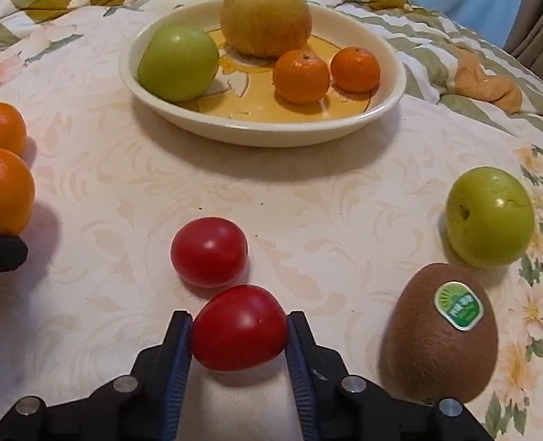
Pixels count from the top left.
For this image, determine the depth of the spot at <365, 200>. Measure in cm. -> Roughly 18.1 cm.
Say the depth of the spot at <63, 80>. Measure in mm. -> Roughly 233 mm.
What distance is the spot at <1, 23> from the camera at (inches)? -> Roughly 23.3 in.
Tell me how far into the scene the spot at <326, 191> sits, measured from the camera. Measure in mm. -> Roughly 182 mm.
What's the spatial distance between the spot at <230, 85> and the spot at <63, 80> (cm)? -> Roughly 15.8 cm.
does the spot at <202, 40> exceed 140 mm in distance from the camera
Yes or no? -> Yes.
